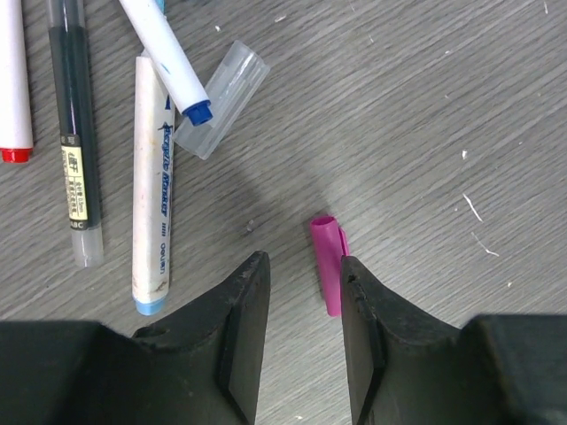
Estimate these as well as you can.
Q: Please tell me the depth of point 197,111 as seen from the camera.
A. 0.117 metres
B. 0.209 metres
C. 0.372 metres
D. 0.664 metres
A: A
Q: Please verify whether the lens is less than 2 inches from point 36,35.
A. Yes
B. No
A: B
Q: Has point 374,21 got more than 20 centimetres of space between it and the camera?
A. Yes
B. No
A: B
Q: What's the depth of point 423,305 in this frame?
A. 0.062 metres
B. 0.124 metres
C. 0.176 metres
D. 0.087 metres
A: C
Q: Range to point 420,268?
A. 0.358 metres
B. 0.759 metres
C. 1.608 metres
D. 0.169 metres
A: D
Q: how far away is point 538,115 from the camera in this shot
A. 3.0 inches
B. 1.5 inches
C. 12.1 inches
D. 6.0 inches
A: D
